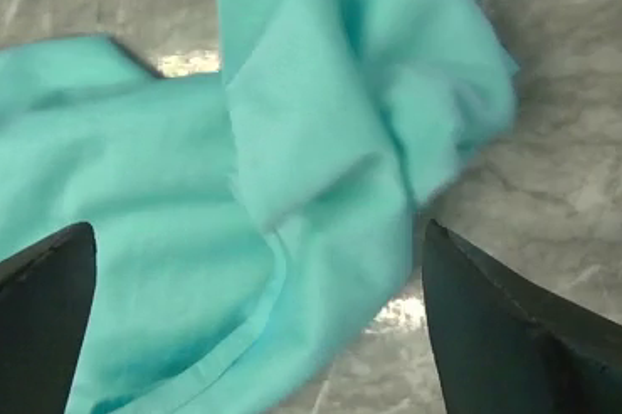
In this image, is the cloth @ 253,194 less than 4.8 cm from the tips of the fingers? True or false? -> false
